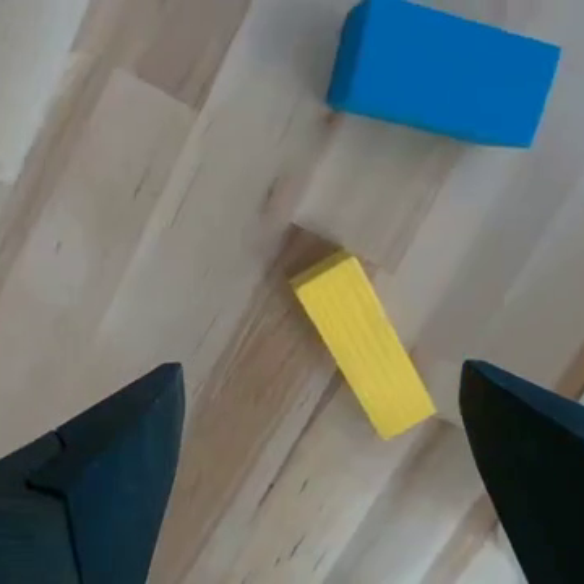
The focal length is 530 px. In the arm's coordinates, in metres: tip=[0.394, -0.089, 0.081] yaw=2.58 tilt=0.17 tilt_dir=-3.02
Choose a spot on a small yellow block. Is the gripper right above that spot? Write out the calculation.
Small yellow block: pixel (334, 286)
Spot straight below the gripper: (277, 286)
Offset right in the image ≈ 0.019 m
Offset up in the image ≈ 0.002 m
Image right, in the arm's axes = (cos(yaw), sin(yaw)) = (cos(2.58), sin(2.58)) = (-0.846, 0.533)
Image up, in the arm's axes = (-sin(yaw), cos(yaw)) = (-0.533, -0.846)
Move = offset right × image right + offset up × image up = 0.019 × (-0.846, 0.533) + 0.002 × (-0.533, -0.846) = (-0.017, 0.008) m
New position = tip + move = (0.394, -0.089) + (-0.017, 0.008) = (0.377, -0.081) m
Length of the move = √((-0.017)² + 0.008²) = 0.019 m
Lined up (within 0.02 m)? 0.019 < 0.02, so yes
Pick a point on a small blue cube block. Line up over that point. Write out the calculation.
Small blue cube block: pixel (438, 73)
Spot straight below the gripper: (277, 286)
Offset right in the image ≈ 0.042 m
Offset up in the image ≈ 0.068 m
Image right, in the arm's axes = (cos(yaw), sin(yaw)) = (cos(2.58), sin(2.58)) = (-0.846, 0.533)
Image up, in the arm's axes = (-sin(yaw), cos(yaw)) = (-0.533, -0.846)
Move = offset right × image right + offset up × image up = 0.042 × (-0.846, 0.533) + 0.068 × (-0.533, -0.846) = (-0.072, -0.035) m
New position = tip + move = (0.394, -0.089) + (-0.072, -0.035) = (0.322, -0.124) m
Length of the move = √((-0.072)² + (-0.035)²) = 0.080 m
Lined up already (within 0.02 m)? 0.080 ≥ 0.02, so no
